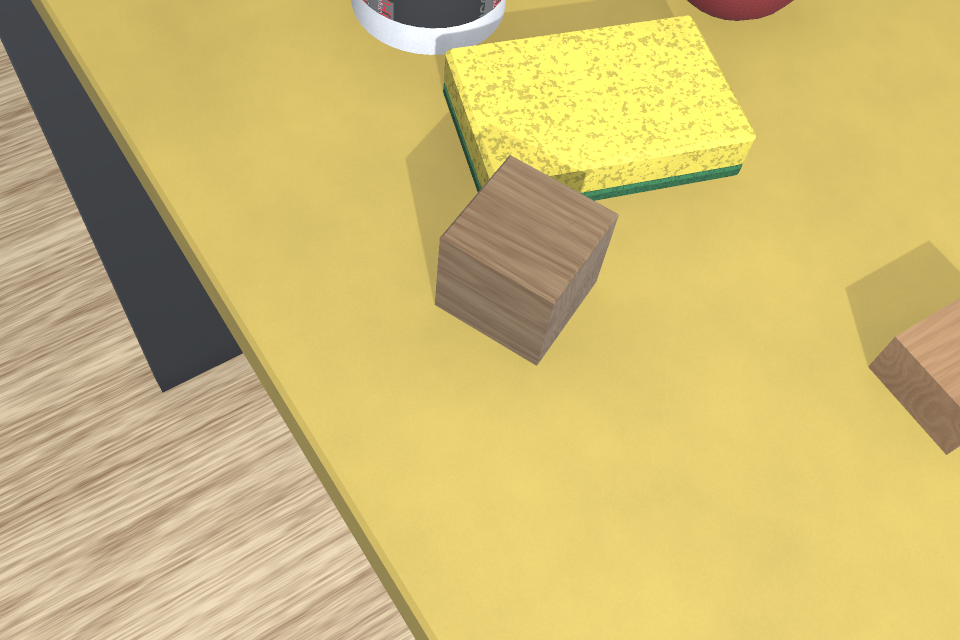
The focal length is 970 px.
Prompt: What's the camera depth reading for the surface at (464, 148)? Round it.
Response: Approximately 39 centimeters.

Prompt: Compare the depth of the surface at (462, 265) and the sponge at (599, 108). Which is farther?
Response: The sponge at (599, 108) lies farther out.

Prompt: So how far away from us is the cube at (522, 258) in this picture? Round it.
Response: Around 31 centimeters.

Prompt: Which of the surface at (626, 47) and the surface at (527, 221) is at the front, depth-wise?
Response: the surface at (527, 221)

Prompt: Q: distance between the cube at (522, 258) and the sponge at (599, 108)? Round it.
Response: Around 9 centimeters.

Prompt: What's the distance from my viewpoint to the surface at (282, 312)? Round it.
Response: The depth is 35 centimeters.

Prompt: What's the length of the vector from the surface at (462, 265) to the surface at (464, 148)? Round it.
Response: Close to 8 centimeters.

